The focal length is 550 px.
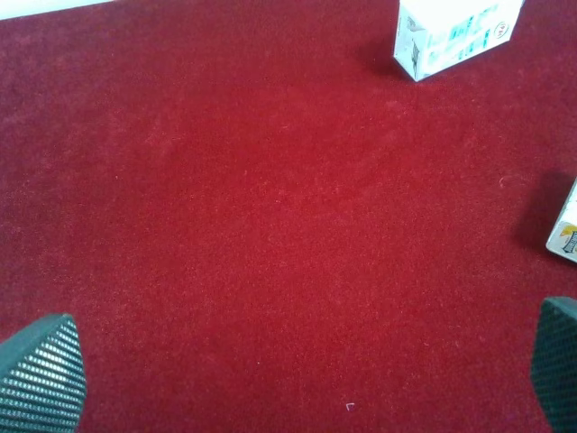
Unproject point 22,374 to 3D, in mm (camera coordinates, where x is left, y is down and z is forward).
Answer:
(47, 27, 96)

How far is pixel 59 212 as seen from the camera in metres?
0.455

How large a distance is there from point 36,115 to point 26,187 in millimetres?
87

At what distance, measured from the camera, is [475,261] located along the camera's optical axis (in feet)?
1.333

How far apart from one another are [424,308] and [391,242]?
0.190 feet

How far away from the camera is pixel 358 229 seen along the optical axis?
0.428m

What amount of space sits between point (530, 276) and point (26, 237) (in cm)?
38.6

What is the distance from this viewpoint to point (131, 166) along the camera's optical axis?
18.83 inches

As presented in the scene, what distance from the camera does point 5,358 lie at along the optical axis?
9.6cm

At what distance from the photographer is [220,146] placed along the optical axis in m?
0.485

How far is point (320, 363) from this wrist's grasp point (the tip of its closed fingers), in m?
0.260

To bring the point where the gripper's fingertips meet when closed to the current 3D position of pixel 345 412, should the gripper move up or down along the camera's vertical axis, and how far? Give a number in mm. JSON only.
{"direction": "down", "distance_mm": 96}

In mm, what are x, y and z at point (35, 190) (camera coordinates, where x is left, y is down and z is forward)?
(216, -23, 469)

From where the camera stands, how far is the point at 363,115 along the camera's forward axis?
49.5 centimetres

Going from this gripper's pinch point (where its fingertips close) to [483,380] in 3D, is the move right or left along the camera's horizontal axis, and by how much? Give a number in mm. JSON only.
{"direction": "right", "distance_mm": 120}

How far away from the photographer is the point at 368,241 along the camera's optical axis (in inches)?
16.58

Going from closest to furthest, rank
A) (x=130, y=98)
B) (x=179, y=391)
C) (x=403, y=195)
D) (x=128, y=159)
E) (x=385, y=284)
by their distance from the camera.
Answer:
(x=179, y=391) → (x=385, y=284) → (x=403, y=195) → (x=128, y=159) → (x=130, y=98)

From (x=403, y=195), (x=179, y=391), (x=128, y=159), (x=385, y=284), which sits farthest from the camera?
(x=128, y=159)

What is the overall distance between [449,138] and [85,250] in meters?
0.314

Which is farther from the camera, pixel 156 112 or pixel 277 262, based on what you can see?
pixel 156 112

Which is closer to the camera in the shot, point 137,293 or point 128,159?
point 137,293

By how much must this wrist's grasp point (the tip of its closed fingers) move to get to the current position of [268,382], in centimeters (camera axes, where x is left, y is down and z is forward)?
(1.9, 8.1, 24.5)

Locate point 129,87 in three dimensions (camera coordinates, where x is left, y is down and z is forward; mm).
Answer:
(156, -127, 535)

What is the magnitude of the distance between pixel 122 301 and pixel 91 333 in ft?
0.097

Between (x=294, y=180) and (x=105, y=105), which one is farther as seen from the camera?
(x=105, y=105)

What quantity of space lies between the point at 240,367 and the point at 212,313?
0.046 m

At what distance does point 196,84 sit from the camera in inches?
20.93
